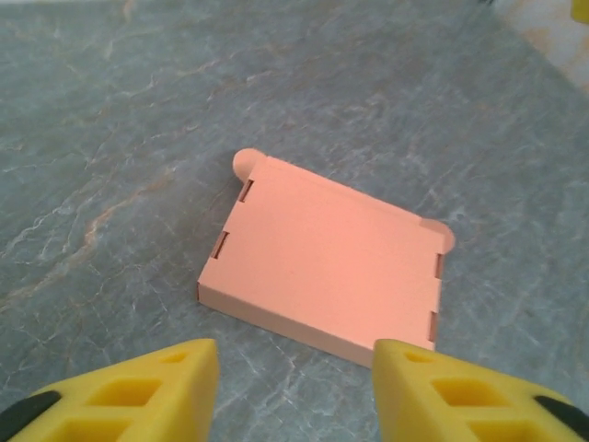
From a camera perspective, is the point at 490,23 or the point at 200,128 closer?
the point at 200,128

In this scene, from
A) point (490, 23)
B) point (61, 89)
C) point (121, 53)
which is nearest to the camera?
point (61, 89)

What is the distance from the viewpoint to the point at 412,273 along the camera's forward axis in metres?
0.245

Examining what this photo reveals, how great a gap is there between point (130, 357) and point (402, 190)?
26.4cm

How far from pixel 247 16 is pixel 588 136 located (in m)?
0.457

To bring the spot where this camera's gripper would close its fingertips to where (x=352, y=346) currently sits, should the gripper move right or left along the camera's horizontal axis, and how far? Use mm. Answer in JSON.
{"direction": "right", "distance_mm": 38}

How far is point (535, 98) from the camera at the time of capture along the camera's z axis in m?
0.480

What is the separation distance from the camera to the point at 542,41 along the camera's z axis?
0.614m

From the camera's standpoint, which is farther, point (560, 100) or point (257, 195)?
point (560, 100)

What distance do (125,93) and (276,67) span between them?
15.9cm

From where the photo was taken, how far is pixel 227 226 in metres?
0.235

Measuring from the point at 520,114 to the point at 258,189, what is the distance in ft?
1.272

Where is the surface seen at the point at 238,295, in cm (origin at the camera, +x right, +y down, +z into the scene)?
(-3.0, 4.4, 21.5)

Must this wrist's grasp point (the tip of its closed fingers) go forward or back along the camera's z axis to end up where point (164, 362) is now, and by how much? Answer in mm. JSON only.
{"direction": "back", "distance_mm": 17}

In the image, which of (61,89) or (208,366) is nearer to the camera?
(208,366)

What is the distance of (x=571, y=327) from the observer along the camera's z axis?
0.306 meters

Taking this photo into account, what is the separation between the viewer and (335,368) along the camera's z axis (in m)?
0.246

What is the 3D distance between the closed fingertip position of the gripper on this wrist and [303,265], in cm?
13.9

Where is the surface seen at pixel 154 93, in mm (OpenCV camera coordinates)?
(-126, -119, 335)

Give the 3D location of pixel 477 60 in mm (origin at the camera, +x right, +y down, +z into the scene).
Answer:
(260, -224, 498)

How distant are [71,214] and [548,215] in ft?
1.443

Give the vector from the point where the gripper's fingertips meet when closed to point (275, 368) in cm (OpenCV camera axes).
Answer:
(-1.1, 6.2, 14.4)

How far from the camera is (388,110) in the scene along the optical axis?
400 mm

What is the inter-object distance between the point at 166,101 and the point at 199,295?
7.69 inches

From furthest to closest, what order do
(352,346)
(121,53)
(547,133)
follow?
(547,133) > (121,53) > (352,346)

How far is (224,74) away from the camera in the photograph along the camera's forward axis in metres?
0.369

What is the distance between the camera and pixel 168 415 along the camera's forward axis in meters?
0.061
